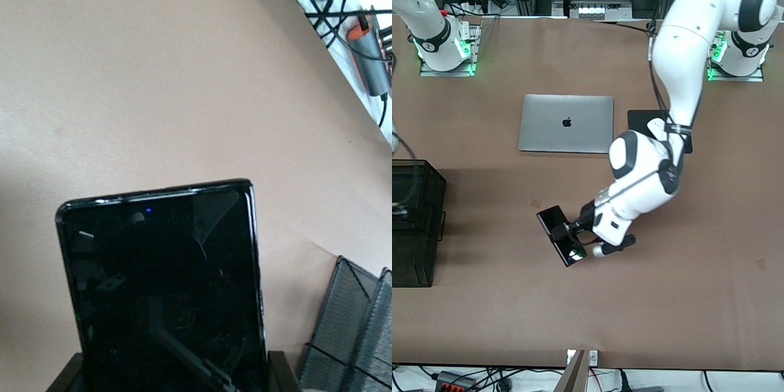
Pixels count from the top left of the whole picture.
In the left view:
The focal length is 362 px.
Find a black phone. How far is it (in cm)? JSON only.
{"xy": [165, 317], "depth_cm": 13.3}
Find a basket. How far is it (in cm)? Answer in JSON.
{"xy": [377, 317], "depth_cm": 51.3}
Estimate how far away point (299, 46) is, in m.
0.376
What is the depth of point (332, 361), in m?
0.510
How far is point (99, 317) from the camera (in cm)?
13.2
